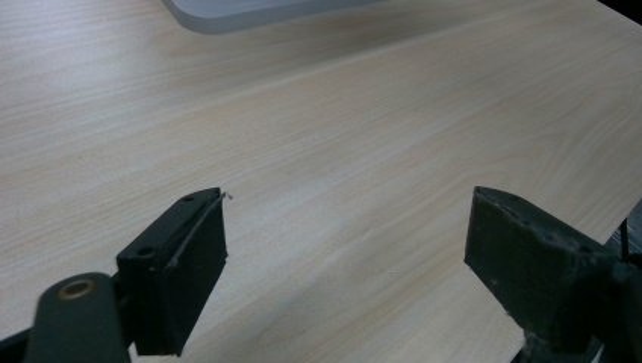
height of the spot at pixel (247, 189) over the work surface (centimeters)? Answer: 0.0 centimeters
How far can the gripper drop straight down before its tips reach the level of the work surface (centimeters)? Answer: 4.7 centimeters
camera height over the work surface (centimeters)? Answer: 14.1 centimeters
